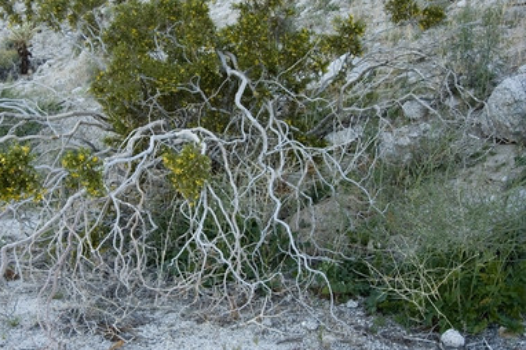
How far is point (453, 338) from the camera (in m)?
3.547
